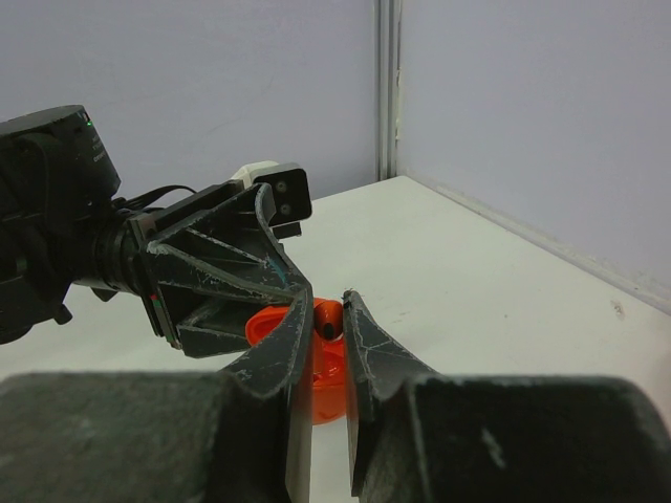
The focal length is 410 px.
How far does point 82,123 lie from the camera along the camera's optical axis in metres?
0.238

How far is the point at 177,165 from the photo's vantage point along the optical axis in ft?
2.109

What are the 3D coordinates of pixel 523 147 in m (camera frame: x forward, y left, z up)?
(0.542, -0.251, 0.141)

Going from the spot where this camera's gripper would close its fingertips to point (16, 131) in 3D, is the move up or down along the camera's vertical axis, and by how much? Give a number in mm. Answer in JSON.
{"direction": "up", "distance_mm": 81}

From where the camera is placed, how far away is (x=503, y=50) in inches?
20.53

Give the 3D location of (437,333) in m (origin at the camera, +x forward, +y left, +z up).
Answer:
(0.436, -0.109, -0.086)

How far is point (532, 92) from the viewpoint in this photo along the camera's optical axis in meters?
0.505

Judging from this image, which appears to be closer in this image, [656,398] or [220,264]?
[220,264]

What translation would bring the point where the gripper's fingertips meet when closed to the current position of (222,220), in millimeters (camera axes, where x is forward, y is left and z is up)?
(80, 61, 35)

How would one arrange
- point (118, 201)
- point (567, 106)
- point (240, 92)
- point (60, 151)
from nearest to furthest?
point (60, 151)
point (118, 201)
point (567, 106)
point (240, 92)

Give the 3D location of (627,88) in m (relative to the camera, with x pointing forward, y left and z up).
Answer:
(0.410, -0.296, 0.167)

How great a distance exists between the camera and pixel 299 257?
22.65 inches

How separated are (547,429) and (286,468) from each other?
0.046 meters

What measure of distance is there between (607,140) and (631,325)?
7.90 inches

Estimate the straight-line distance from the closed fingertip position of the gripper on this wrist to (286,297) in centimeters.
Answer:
2.9

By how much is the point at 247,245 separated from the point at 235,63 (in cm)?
49.6

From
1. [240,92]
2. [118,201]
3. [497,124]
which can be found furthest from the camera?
[240,92]

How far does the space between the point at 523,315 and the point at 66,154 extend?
17.34 inches

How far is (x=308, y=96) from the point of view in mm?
688

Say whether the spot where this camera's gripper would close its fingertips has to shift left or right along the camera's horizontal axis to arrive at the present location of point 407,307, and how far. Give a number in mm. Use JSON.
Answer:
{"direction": "right", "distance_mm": 85}

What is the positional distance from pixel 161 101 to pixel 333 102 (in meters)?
0.281

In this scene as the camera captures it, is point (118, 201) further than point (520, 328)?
No

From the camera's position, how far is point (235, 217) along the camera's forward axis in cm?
23.9

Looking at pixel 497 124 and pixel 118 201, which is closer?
pixel 118 201

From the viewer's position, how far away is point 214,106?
0.627 meters

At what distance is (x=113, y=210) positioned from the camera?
0.849 ft

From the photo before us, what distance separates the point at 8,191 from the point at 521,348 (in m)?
0.435
